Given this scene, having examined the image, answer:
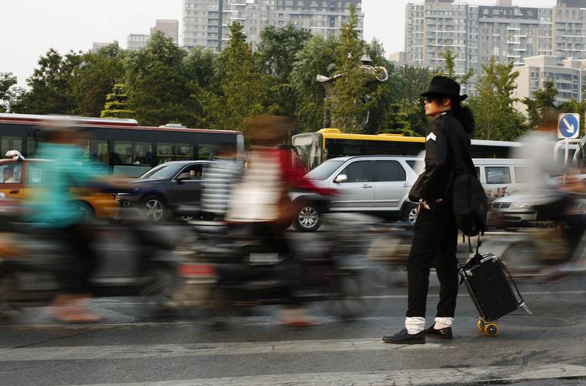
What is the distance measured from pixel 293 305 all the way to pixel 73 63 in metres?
60.2

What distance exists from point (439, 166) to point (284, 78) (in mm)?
60515

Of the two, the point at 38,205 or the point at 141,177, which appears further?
the point at 141,177

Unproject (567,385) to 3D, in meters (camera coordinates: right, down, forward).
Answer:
(1.56, 1.09, 4.86)

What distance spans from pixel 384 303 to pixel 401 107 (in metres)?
52.9

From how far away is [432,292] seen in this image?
29.4 feet

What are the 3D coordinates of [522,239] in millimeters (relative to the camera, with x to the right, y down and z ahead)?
(2265, 462, 8439)

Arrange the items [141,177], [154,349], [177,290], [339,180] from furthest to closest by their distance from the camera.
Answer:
[141,177] → [339,180] → [177,290] → [154,349]

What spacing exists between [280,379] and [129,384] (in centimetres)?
86

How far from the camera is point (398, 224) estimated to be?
27.2 ft

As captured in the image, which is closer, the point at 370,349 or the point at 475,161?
the point at 370,349

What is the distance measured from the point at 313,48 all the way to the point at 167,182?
126 ft

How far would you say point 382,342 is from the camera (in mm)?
6114

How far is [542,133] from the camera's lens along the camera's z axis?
8.89 metres

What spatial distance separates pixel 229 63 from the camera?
4042 centimetres

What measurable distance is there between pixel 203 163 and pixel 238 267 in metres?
13.8

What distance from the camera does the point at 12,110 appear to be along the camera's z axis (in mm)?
66123

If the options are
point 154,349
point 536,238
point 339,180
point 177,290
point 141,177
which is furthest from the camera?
point 141,177

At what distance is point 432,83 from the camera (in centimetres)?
633

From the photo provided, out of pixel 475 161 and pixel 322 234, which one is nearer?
pixel 322 234

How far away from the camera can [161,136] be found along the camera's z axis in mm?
29276

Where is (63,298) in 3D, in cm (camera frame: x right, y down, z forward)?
(-175, 80, 660)

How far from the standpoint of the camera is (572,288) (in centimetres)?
917
